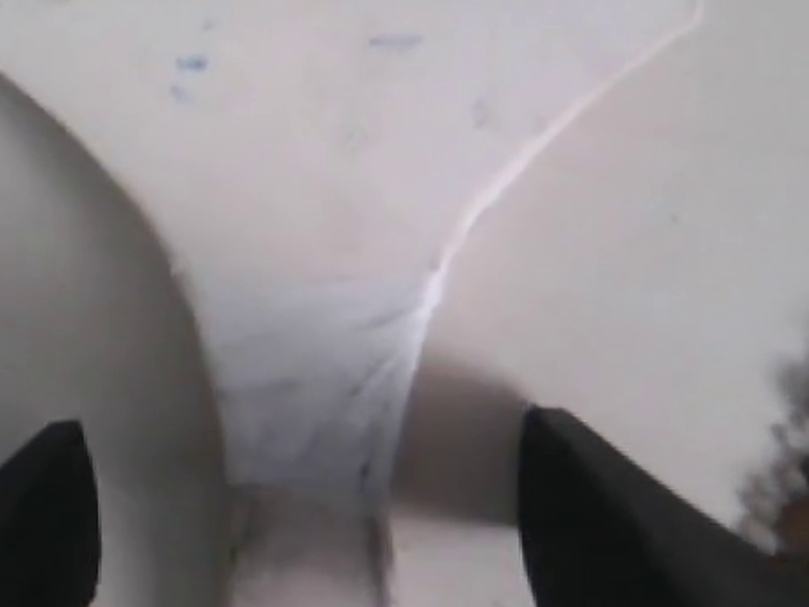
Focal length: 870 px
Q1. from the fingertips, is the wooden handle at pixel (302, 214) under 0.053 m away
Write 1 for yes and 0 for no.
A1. 1

